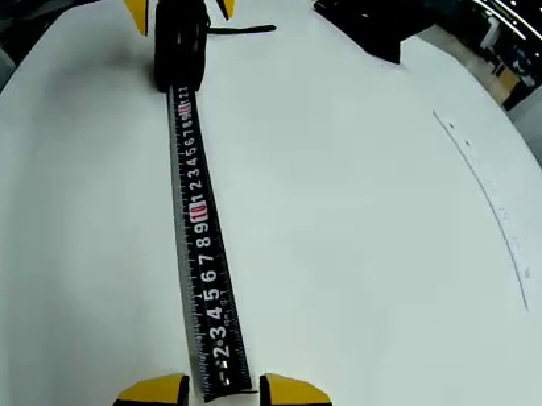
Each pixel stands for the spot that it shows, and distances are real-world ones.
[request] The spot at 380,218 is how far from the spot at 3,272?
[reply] 280mm
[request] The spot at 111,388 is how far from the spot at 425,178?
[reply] 311mm
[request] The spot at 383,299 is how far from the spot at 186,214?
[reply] 144mm
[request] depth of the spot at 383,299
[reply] 176mm
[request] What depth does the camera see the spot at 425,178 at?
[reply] 256mm
